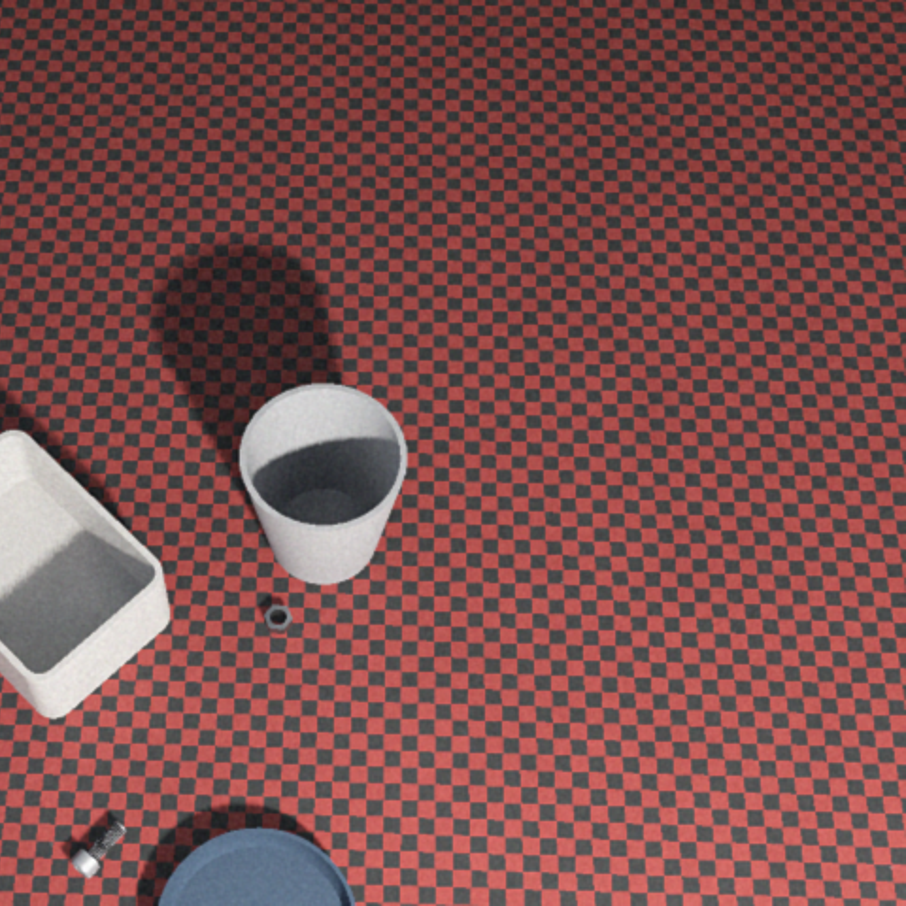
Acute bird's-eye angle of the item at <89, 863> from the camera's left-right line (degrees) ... 51
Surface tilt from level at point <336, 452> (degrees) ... 82
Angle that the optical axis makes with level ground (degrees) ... 61
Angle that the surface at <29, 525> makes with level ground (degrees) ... 0
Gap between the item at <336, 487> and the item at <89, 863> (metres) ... 0.153
